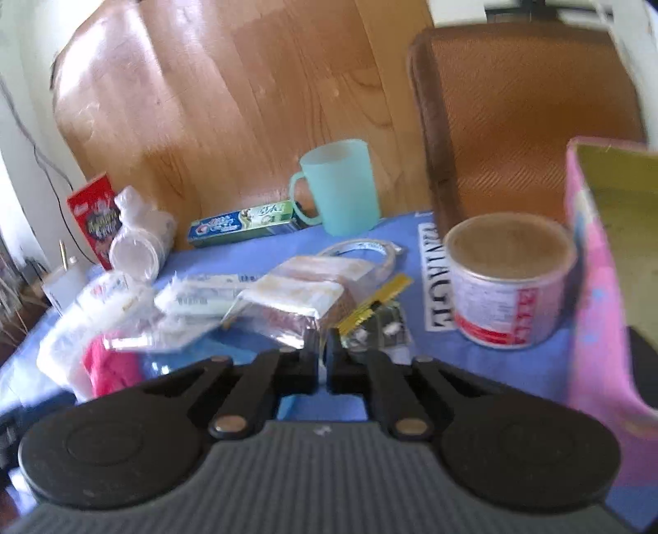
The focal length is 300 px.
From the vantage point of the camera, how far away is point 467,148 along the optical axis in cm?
32.4

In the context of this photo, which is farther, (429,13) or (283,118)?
(283,118)

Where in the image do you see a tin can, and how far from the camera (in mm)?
[508, 279], 136 mm

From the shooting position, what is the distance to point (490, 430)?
49 millimetres

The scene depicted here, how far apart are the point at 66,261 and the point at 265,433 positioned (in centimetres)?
55.2

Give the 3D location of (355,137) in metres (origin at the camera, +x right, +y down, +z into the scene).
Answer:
(0.046, -0.169, 0.389)

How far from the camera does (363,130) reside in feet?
1.251

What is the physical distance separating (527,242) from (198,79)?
1.554 ft

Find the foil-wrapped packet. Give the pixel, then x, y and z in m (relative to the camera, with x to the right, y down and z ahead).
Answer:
[288, 312], at (-0.020, 0.029, 0.177)

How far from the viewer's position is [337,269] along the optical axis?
0.205m

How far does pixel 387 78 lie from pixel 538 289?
12.59 inches

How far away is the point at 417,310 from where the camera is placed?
209 millimetres

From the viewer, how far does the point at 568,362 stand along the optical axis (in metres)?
0.126

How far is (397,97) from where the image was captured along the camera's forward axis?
34.4 centimetres

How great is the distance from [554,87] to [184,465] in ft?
1.452

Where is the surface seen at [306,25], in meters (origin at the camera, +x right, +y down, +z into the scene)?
(-0.020, -0.305, 0.307)

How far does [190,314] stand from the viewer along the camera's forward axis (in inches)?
8.16

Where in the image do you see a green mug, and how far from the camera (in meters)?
(339, 187), 0.330 meters

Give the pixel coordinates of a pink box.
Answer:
(596, 288)

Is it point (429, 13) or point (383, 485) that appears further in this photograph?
point (429, 13)

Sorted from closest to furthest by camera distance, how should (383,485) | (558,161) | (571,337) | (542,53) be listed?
(383,485) → (571,337) → (542,53) → (558,161)
